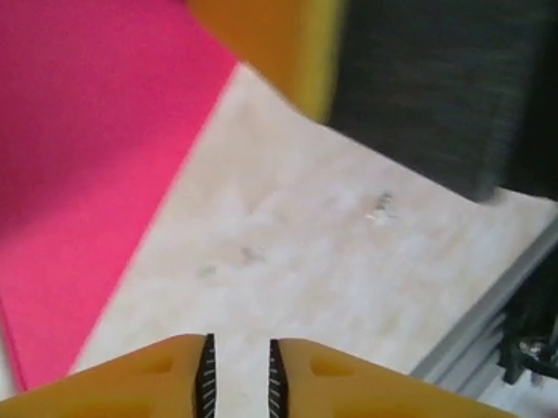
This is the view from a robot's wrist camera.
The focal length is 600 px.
> I need to point straight at the paper at <70, 83>. How much left/right, how much up/down? I need it in cm.
3.3cm left / 3.4cm up
> How far away does the paper at <70, 83> sit from the point where this was shot? I need it in cm.
Roughly 11.1cm
